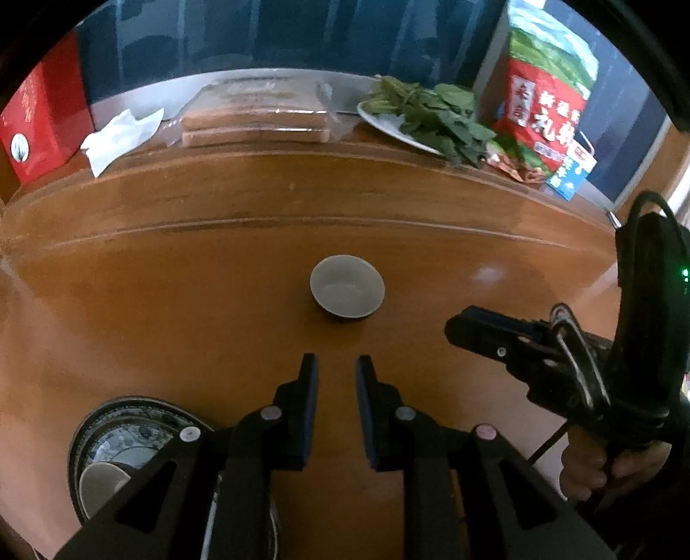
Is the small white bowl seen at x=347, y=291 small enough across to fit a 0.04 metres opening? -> nope
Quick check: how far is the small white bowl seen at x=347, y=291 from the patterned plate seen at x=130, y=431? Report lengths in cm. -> about 20.4 centimetres
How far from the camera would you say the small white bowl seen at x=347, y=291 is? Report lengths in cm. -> about 21.3 centimetres
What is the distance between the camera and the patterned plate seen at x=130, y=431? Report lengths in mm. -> about 126 millimetres
